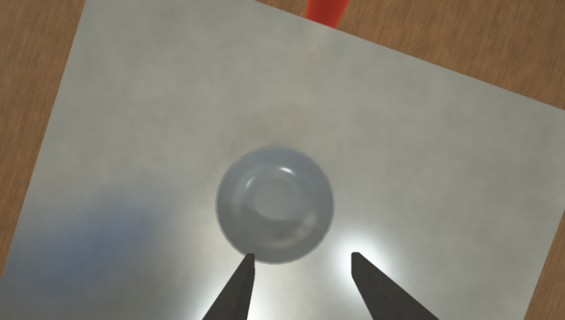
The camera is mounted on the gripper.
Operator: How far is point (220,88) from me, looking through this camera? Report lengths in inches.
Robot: Maybe 16.5 in.
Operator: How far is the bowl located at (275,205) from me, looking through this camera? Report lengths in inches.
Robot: Maybe 16.6 in.
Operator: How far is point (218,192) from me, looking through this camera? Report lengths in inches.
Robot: Maybe 14.7 in.
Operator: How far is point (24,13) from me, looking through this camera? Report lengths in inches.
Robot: Maybe 43.5 in.
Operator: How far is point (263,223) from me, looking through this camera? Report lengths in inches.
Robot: Maybe 16.6 in.
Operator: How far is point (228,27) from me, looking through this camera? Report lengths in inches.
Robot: Maybe 16.3 in.
